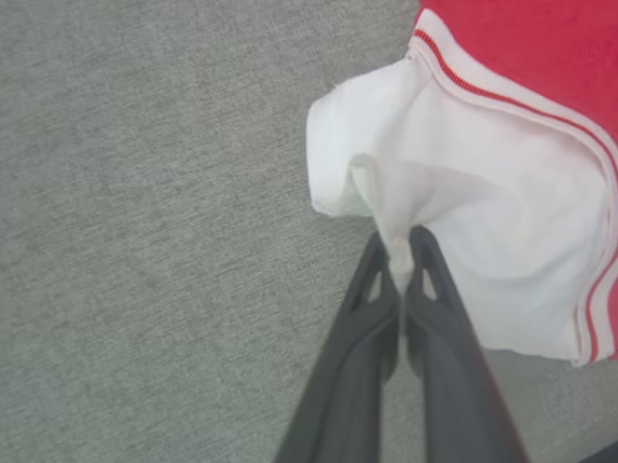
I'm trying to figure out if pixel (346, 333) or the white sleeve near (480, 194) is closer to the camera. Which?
pixel (346, 333)
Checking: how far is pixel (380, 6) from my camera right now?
approx. 7.0 inches
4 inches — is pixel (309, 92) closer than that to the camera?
no
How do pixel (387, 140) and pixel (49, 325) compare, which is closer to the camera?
pixel (387, 140)
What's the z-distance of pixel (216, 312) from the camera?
approx. 6.8 inches
